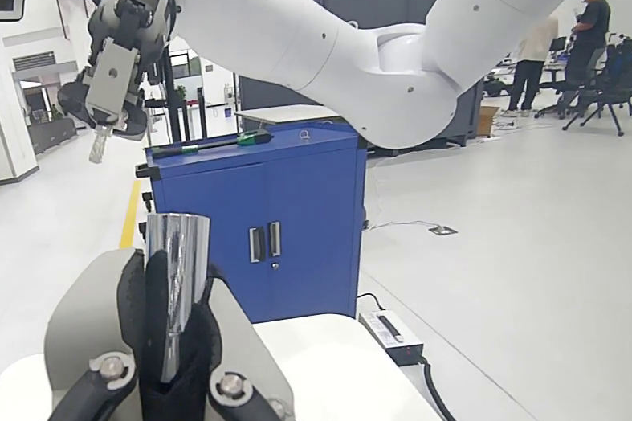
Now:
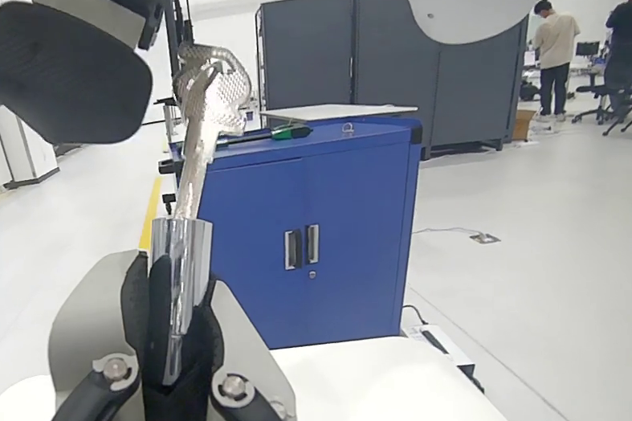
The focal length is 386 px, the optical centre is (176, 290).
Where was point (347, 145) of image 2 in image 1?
[302, 151]
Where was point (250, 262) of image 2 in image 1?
[219, 256]
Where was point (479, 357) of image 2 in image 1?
[428, 338]
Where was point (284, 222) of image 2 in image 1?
[249, 219]
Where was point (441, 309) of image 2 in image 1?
[397, 296]
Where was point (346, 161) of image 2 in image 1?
[302, 166]
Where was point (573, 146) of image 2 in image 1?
[535, 141]
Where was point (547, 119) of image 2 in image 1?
[512, 114]
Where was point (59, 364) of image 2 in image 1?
on the gripper
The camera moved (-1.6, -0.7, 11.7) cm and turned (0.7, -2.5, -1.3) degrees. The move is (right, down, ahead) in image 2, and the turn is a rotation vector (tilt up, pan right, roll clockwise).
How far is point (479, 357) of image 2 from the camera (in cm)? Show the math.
Same point in image 1: (428, 338)
Lens distortion: too large to triangulate
Depth ≈ 137.0 cm
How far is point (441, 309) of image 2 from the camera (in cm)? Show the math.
Same point in image 1: (397, 296)
Lens distortion: too large to triangulate
Depth ≈ 167.1 cm
